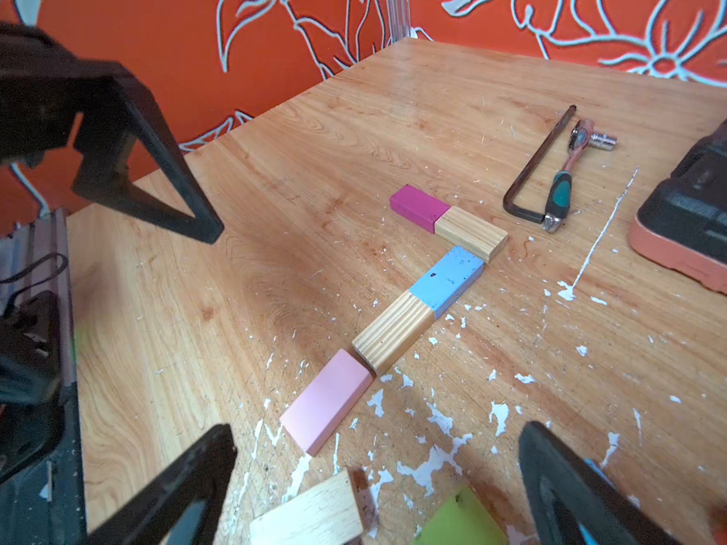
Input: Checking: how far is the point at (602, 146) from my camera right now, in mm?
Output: 312 mm
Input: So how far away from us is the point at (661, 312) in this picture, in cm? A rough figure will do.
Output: 21 cm
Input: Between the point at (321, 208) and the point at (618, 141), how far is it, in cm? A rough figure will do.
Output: 34 cm
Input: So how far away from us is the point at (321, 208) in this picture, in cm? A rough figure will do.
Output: 36 cm
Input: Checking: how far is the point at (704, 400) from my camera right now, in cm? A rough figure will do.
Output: 17 cm
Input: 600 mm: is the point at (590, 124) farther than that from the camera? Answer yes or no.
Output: no
